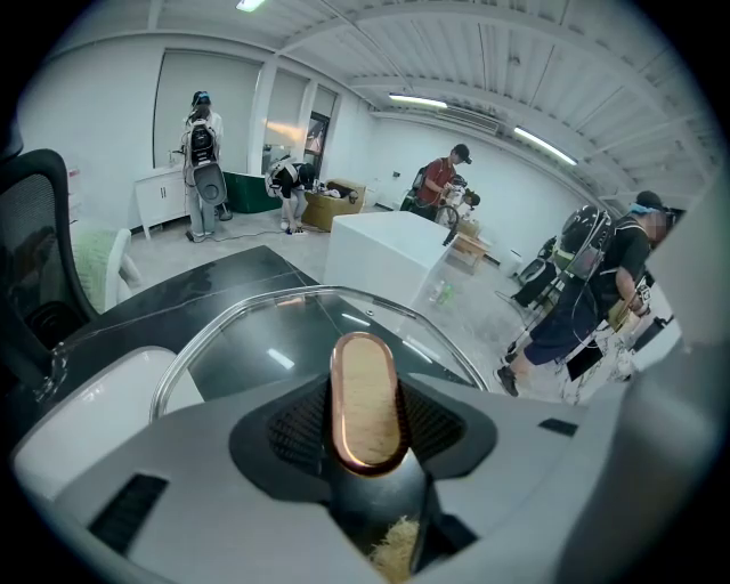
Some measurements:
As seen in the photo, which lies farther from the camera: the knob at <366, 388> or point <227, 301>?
point <227, 301>
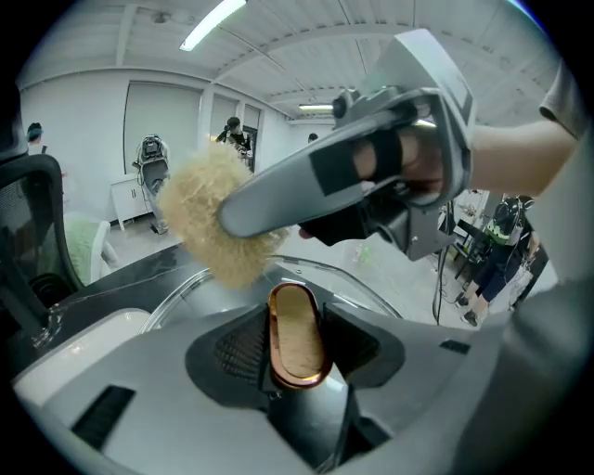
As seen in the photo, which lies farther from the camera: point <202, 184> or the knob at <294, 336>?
point <202, 184>
